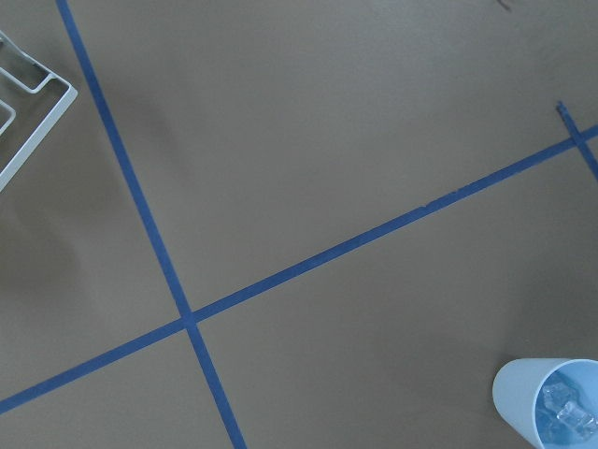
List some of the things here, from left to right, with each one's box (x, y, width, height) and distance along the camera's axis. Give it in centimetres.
clear plastic piece: [0, 31, 78, 160], 40.5 cm
light blue cup: [492, 358, 106, 91], 33.2 cm
clear plastic piece: [536, 371, 62, 75], 35.7 cm

